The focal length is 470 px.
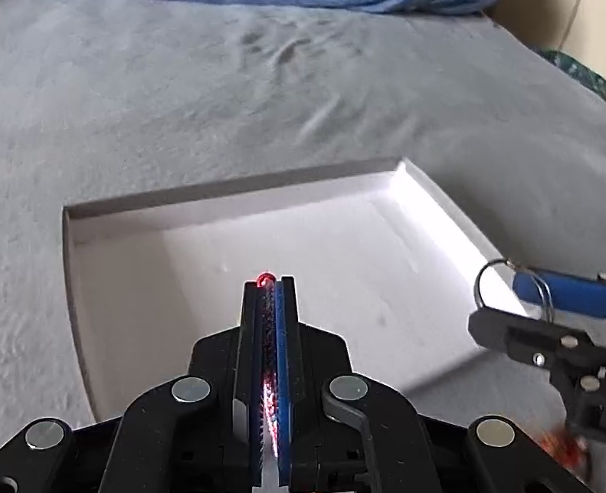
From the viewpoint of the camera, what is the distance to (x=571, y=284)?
0.20 metres

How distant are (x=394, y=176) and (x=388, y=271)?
0.10 meters

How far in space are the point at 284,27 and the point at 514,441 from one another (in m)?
0.76

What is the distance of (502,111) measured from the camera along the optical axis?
2.114 feet

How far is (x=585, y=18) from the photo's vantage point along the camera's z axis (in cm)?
123.0

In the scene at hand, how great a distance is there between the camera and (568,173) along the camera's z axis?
0.54 m

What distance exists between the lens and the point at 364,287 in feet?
1.13

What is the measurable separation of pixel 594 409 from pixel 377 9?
3.063 feet

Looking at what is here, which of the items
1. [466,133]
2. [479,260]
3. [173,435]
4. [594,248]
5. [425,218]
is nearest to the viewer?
[173,435]

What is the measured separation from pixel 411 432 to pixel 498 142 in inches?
22.57

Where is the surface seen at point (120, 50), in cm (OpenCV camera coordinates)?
(-23.5, -24.9, 53.9)

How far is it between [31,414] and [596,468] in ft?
1.19

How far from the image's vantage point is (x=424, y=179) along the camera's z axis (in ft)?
1.31

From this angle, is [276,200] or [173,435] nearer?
[173,435]

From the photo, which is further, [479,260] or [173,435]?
[479,260]

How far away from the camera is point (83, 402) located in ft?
0.78

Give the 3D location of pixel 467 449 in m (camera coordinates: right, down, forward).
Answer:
(0.028, 0.035, 0.071)

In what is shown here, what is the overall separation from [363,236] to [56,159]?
0.907 ft

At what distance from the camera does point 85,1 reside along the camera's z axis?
0.66 metres

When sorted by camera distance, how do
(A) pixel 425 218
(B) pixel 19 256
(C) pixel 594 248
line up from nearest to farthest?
(B) pixel 19 256 → (A) pixel 425 218 → (C) pixel 594 248

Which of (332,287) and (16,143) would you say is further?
(16,143)

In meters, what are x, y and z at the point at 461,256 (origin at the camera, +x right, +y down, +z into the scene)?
(0.130, 0.011, 0.375)

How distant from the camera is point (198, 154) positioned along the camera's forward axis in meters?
0.43
